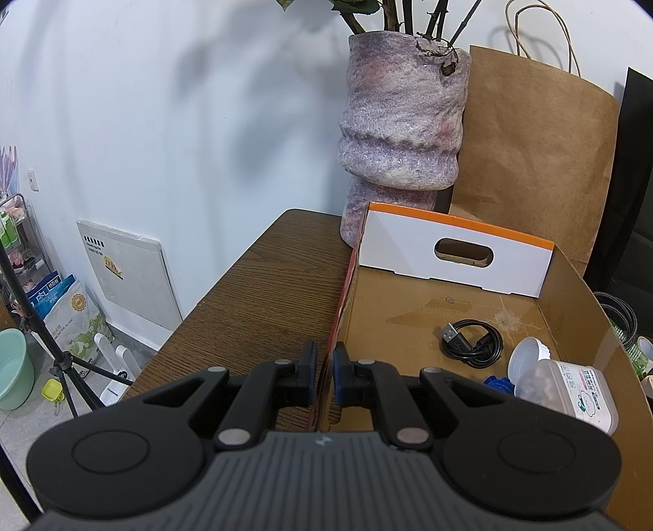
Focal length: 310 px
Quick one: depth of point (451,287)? Approximately 31.6 cm
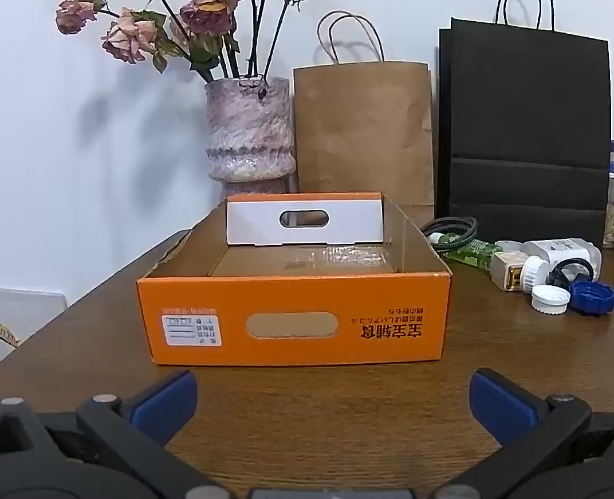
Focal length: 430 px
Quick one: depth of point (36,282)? Approximately 89.9 cm
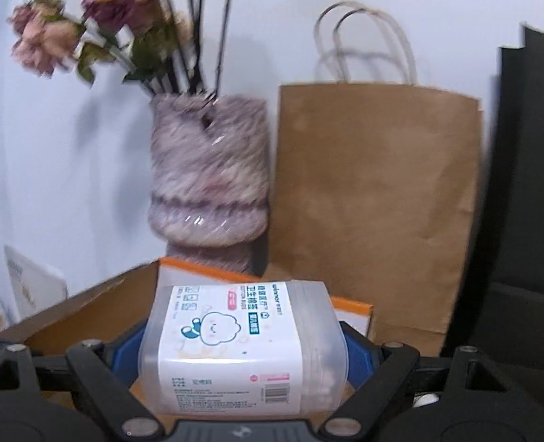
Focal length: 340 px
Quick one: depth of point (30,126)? Approximately 69.1 cm
